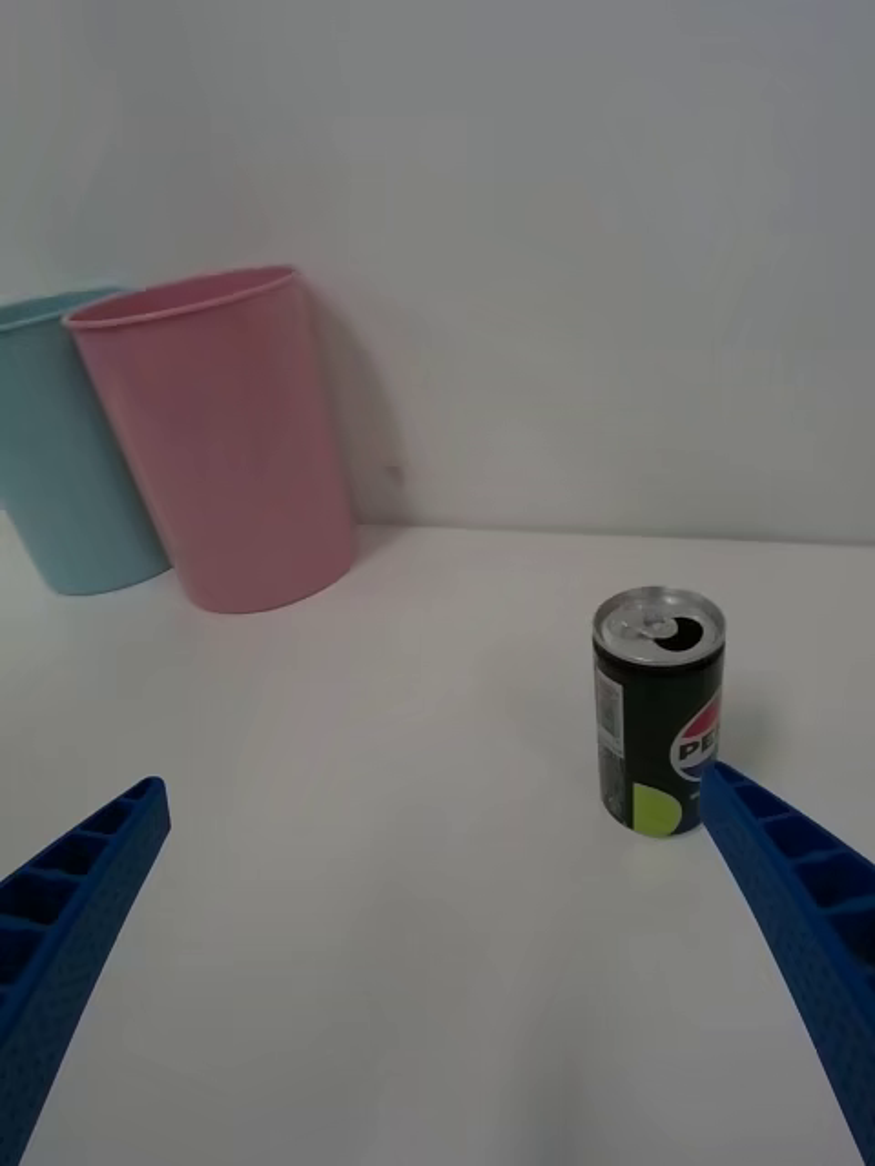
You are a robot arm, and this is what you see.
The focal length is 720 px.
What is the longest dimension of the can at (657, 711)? It's about 11.3 centimetres long.
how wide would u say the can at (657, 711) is The can at (657, 711): about 4.9 centimetres.
